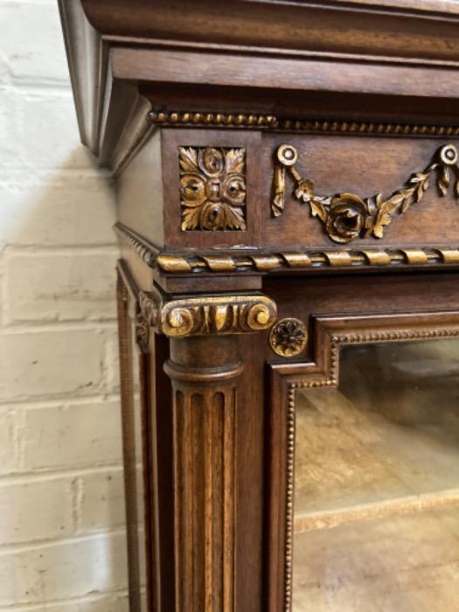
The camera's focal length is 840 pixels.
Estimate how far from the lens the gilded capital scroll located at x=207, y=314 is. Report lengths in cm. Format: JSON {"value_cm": 68.0}
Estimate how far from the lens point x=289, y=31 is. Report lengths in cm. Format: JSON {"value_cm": 64.0}
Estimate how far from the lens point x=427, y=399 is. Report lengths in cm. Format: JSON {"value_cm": 91.0}
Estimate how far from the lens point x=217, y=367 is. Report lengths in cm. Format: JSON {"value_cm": 71.0}
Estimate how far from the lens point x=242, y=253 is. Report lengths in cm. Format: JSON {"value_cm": 69.0}
